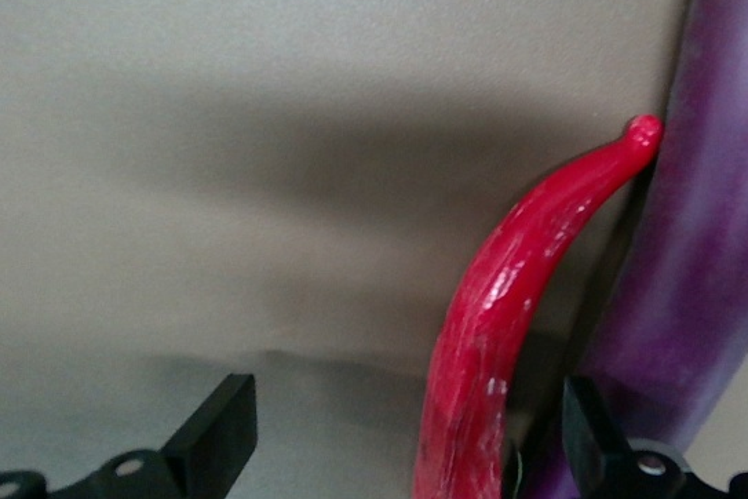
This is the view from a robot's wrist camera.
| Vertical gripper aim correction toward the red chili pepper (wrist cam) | down |
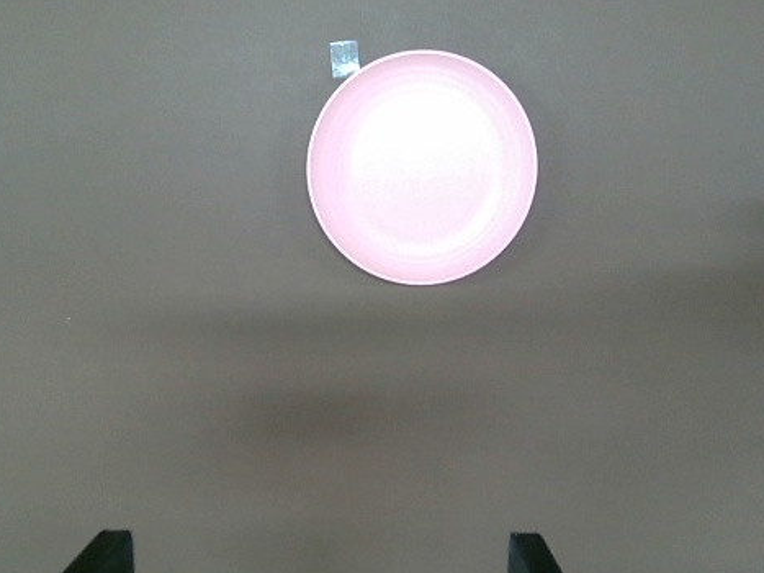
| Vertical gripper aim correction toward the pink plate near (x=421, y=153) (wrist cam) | up |
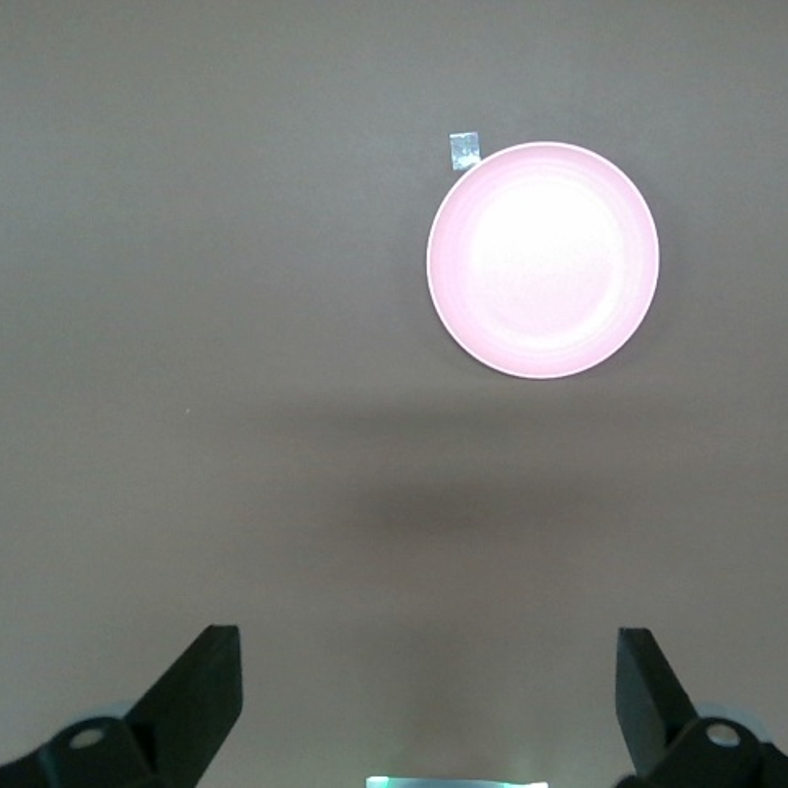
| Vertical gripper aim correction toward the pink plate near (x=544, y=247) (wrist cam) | up |
